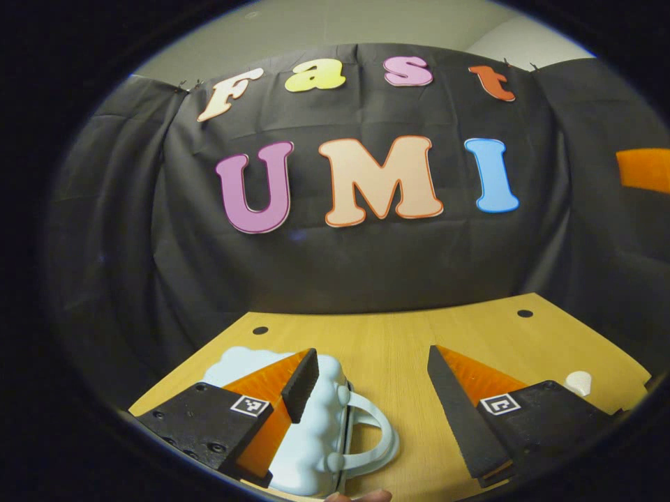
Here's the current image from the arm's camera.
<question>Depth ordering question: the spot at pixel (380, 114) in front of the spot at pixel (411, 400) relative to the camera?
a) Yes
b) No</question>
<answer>b)</answer>
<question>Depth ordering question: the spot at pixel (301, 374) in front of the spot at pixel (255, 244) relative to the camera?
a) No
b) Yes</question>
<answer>b)</answer>
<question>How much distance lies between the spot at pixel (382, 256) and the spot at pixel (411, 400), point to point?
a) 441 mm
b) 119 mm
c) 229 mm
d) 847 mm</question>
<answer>a)</answer>
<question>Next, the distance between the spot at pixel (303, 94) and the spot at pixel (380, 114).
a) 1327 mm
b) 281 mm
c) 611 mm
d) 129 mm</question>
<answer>b)</answer>
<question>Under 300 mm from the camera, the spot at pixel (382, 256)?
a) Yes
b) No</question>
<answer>b)</answer>
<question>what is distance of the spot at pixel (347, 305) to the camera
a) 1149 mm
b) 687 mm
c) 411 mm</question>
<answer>b)</answer>
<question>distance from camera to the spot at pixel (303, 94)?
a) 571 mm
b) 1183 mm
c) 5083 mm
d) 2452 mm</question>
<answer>a)</answer>
